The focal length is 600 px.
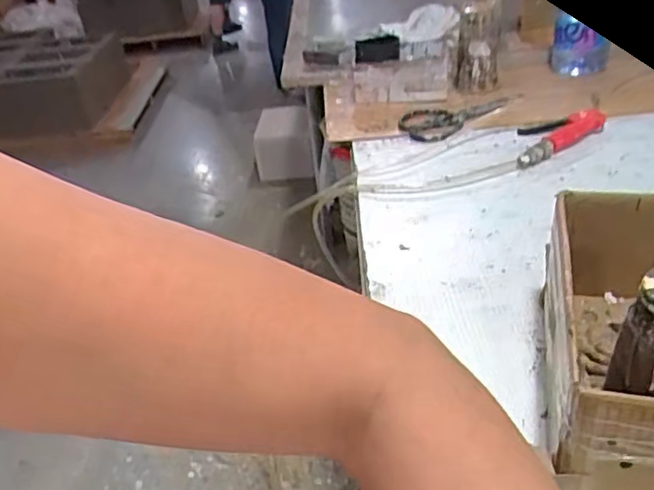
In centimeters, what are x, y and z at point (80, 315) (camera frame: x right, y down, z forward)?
(-7.2, 2.1, 17.6)

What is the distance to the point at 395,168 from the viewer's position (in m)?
0.877

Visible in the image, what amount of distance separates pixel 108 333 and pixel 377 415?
0.355 ft

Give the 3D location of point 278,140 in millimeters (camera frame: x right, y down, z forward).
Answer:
(-208, -451, 2594)

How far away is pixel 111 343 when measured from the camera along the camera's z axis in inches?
7.17

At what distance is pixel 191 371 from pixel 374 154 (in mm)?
769

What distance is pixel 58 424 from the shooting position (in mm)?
192

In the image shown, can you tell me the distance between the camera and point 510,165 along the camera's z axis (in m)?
0.848

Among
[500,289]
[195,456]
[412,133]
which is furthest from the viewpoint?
[195,456]

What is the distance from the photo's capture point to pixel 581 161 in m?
0.852

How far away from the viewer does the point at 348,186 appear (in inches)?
34.22

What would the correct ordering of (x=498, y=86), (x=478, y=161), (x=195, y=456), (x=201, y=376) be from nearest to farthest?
(x=201, y=376) → (x=478, y=161) → (x=498, y=86) → (x=195, y=456)

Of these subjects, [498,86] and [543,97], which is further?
[498,86]

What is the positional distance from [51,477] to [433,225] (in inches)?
52.02

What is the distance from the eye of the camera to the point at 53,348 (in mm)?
172

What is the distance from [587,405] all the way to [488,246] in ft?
1.170

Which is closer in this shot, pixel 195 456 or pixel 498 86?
pixel 498 86

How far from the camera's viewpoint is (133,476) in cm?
152.3

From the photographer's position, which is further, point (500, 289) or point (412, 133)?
point (412, 133)

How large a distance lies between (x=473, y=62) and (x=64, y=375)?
0.997m

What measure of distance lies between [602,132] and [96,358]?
884 millimetres

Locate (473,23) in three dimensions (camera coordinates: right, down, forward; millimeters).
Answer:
(252, -383, 1041)

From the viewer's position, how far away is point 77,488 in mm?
1528
